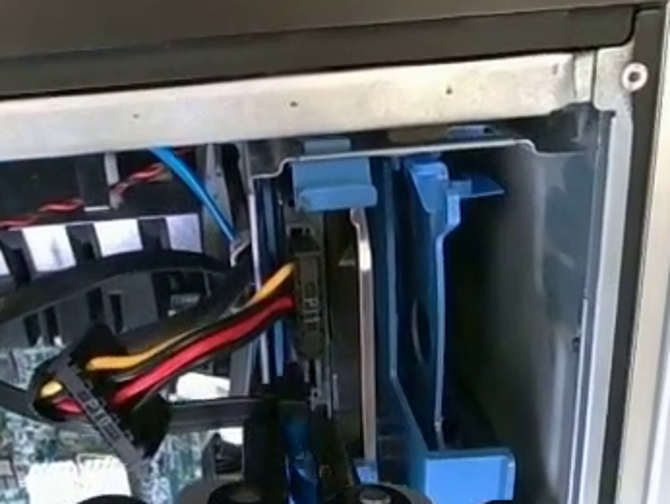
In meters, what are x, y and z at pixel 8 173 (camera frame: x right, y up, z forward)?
(-0.090, 0.022, 0.200)

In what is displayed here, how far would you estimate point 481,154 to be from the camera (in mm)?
206

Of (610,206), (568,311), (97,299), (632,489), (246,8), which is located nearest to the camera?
(246,8)

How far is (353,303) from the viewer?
0.176m

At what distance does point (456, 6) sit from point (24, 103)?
79mm

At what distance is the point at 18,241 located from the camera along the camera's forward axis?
213 mm

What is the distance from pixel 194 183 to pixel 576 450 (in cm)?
11.3

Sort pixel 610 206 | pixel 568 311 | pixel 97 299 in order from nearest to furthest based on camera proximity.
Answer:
pixel 610 206
pixel 568 311
pixel 97 299

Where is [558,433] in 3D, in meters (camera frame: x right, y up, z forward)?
(0.053, -0.043, 0.192)

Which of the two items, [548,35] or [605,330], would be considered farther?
[605,330]

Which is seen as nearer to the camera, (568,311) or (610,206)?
(610,206)

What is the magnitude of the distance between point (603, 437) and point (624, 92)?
76mm

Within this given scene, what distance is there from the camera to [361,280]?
0.174m

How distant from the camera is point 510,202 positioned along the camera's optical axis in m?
0.212

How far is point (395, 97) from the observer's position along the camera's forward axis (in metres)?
0.140

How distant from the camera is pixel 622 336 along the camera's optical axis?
168 millimetres

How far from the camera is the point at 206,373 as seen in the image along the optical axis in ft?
0.861

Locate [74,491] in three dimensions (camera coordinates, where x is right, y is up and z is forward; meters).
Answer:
(-0.115, -0.106, 0.328)

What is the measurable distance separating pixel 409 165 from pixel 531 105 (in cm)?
4.3

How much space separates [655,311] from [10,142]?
12.60 inches

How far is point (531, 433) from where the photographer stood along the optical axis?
209mm

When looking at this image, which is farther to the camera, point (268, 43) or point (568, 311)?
point (568, 311)

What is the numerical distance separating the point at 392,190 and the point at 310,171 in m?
0.049
